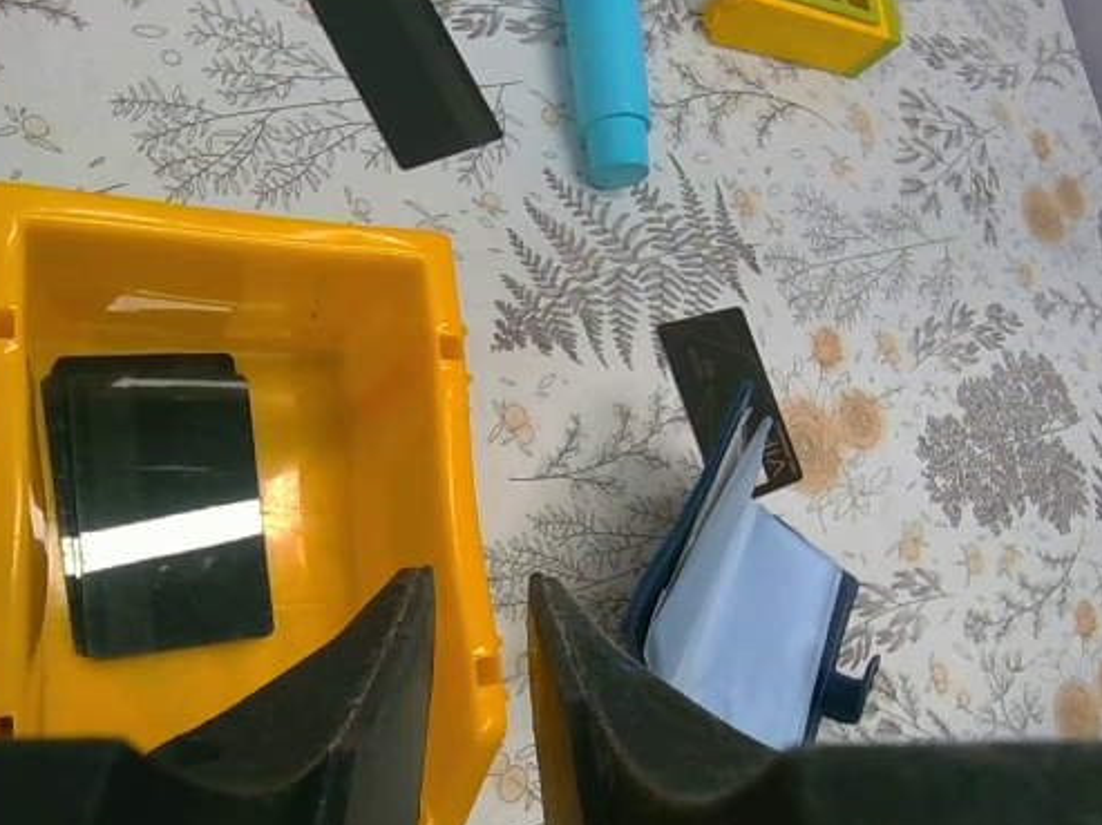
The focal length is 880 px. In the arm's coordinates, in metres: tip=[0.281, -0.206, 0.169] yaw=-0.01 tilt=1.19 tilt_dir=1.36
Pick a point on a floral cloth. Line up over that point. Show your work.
Floral cloth: pixel (919, 231)
Spot straight below the gripper: (263, 651)
Offset right in the picture ≈ 0.339 m
Offset up in the picture ≈ 0.242 m
Picture right, in the arm's axes = (cos(yaw), sin(yaw)) = (cos(-0.01), sin(-0.01)) = (1.000, -0.010)
Picture up, in the arm's axes = (-sin(yaw), cos(yaw)) = (0.010, 1.000)
Move = offset right * picture right + offset up * picture up = 0.339 * (1.000, -0.010) + 0.242 * (0.010, 1.000) = (0.341, 0.239) m
Target = tip + move = (0.281, -0.206) + (0.341, 0.239) = (0.622, 0.033) m
Distance to move = sqrt(0.341^2 + 0.239^2) = 0.416 m
Lined up before moving (within 0.02 m)? 0.416 >= 0.02, so no
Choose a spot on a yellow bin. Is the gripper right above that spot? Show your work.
Yellow bin: pixel (338, 327)
Spot straight below the gripper: (263, 651)
Offset right in the picture ≈ 0.008 m
Offset up in the picture ≈ 0.100 m
Picture right, in the arm's axes = (cos(yaw), sin(yaw)) = (cos(-0.01), sin(-0.01)) = (1.000, -0.010)
Picture up, in the arm's axes = (-sin(yaw), cos(yaw)) = (0.010, 1.000)
Move = offset right * picture right + offset up * picture up = 0.008 * (1.000, -0.010) + 0.100 * (0.010, 1.000) = (0.009, 0.100) m
Target = tip + move = (0.281, -0.206) + (0.009, 0.100) = (0.290, -0.106) m
Distance to move = sqrt(0.009^2 + 0.100^2) = 0.100 m
Lined up (within 0.02 m)? 0.100 >= 0.02, so no
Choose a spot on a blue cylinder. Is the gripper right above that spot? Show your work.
Blue cylinder: pixel (622, 121)
Spot straight below the gripper: (263, 651)
Offset right in the picture ≈ 0.122 m
Offset up in the picture ≈ 0.218 m
Picture right, in the arm's axes = (cos(yaw), sin(yaw)) = (cos(-0.01), sin(-0.01)) = (1.000, -0.010)
Picture up, in the arm's axes = (-sin(yaw), cos(yaw)) = (0.010, 1.000)
Move = offset right * picture right + offset up * picture up = 0.122 * (1.000, -0.010) + 0.218 * (0.010, 1.000) = (0.124, 0.217) m
Target = tip + move = (0.281, -0.206) + (0.124, 0.217) = (0.405, 0.011) m
Distance to move = sqrt(0.124^2 + 0.217^2) = 0.250 m
Lined up (within 0.02 m)? 0.250 >= 0.02, so no
